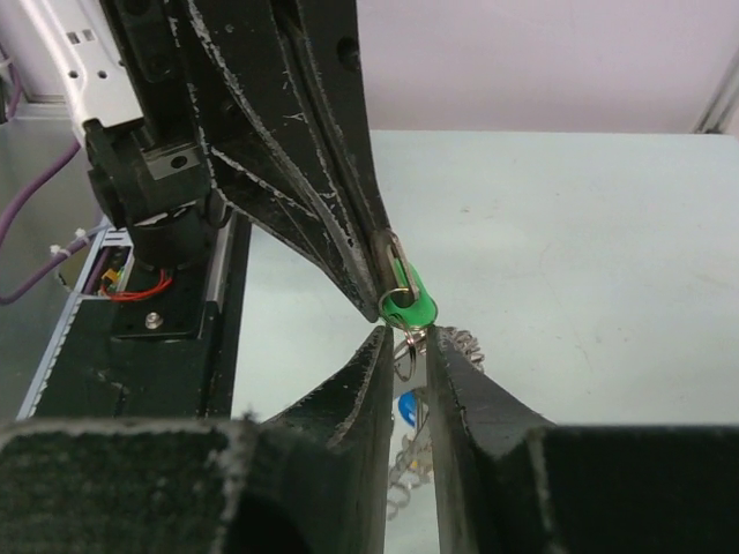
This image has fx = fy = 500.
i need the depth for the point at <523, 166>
64.0 centimetres
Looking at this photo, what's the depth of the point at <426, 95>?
72.9 centimetres
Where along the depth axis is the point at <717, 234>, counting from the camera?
56.0 centimetres
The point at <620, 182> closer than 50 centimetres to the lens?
no
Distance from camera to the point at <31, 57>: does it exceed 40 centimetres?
yes
